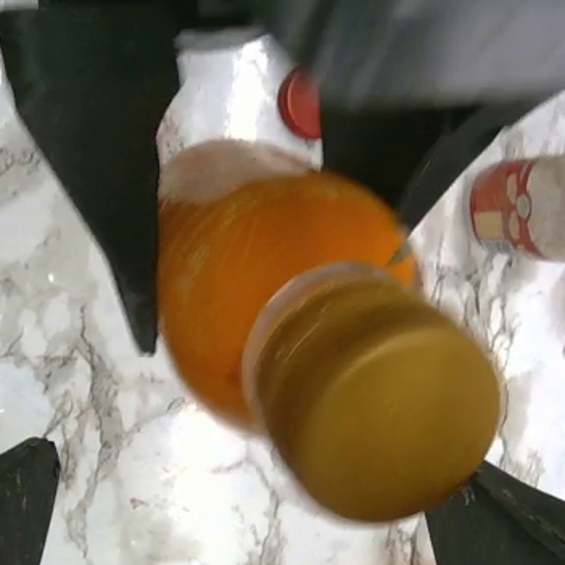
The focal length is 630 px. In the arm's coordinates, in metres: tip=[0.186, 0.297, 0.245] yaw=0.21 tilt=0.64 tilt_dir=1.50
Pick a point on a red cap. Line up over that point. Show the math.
Red cap: pixel (296, 97)
Going straight down, the gripper lands at: (170, 303)
Error right in the image ≈ 0.073 m
Error up in the image ≈ 0.111 m
Image right, in the arm's axes = (cos(yaw), sin(yaw)) = (cos(0.21), sin(0.21)) = (0.978, 0.208)
Image up, in the arm's axes = (-sin(yaw), cos(yaw)) = (-0.208, 0.978)
Move = error right * image right + error up * image up = 0.073 * (0.978, 0.208) + 0.111 * (-0.208, 0.978) = (0.048, 0.124) m
Target = tip + move = (0.186, 0.297) + (0.048, 0.124) = (0.234, 0.421) m
Distance to move = sqrt(0.048^2 + 0.124^2) = 0.133 m
Lined up before moving (within 0.02 m)? 0.133 >= 0.02, so no
